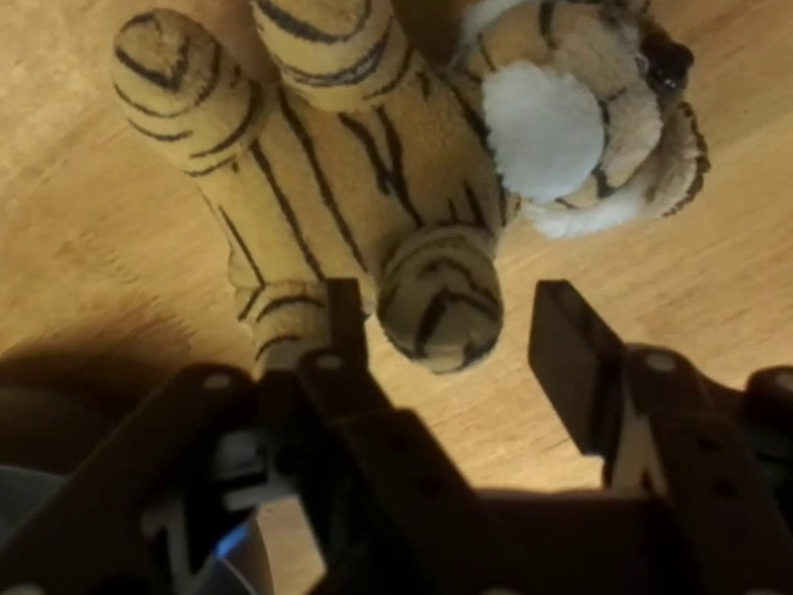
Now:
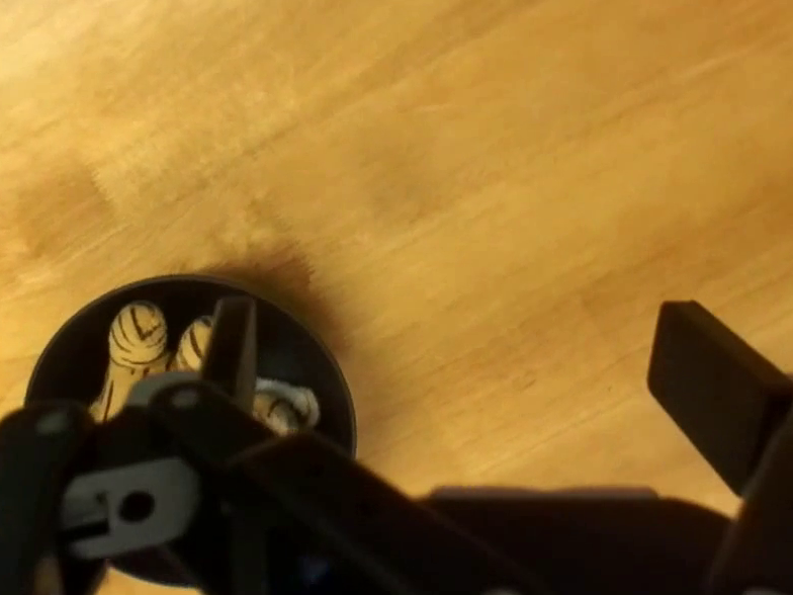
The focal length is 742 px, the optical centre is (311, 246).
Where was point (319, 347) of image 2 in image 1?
hidden
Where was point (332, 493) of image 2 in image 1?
on the gripper
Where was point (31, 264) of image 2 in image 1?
out of view
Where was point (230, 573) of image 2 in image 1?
on the gripper
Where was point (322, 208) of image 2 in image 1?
[180, 244]
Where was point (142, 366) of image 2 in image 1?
out of view
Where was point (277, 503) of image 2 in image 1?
on the gripper
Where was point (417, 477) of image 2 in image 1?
hidden
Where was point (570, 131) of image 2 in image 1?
hidden
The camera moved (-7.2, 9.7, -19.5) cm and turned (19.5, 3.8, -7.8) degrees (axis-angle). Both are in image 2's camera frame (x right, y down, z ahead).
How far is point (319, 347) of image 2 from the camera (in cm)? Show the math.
Same point in image 1: hidden, so can't triangulate
Estimated depth ≈ 37.3 cm
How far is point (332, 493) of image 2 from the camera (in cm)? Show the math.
Same point in image 1: it moves with the camera, so can't triangulate
Estimated depth ≈ 8.7 cm
